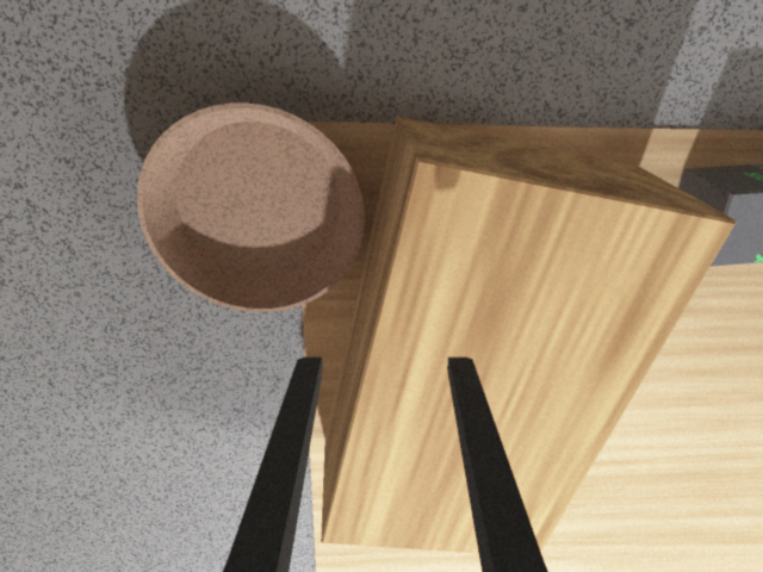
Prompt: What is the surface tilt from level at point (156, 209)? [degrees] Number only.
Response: 65

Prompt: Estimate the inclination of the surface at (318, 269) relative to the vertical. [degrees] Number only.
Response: 31

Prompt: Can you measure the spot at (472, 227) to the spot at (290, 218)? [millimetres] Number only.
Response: 74

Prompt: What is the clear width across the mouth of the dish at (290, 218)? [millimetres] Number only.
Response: 69

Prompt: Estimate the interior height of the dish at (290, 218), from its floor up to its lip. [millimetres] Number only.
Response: 14

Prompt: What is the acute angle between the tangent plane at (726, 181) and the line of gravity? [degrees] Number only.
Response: 0

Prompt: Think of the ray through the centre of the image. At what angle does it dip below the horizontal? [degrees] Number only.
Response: 60

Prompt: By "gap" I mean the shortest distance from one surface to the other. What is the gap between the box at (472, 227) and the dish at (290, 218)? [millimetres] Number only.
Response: 5

